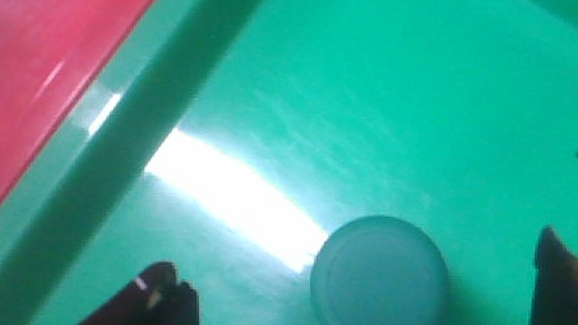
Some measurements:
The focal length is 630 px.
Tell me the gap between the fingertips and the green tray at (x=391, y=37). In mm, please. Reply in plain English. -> From the end effector fingertips to the green tray at (x=391, y=37) it is 167 mm.
